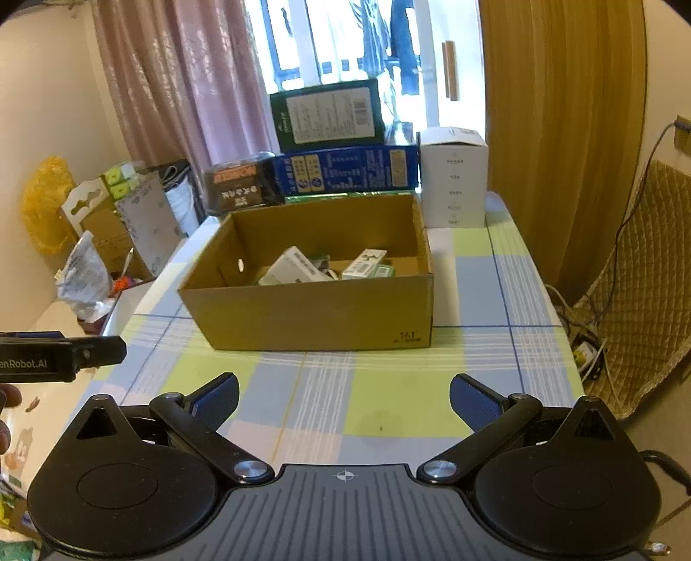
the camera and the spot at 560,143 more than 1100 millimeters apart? no
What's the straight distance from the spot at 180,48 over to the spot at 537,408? Just about 196.0 centimeters.
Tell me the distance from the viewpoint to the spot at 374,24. The depth is 146.4 centimeters.
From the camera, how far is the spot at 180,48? The depth is 115.5 centimeters.
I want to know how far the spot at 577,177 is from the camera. Somewhere near 67.0 centimeters.
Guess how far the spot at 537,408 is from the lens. Maybe 7.4 centimeters.
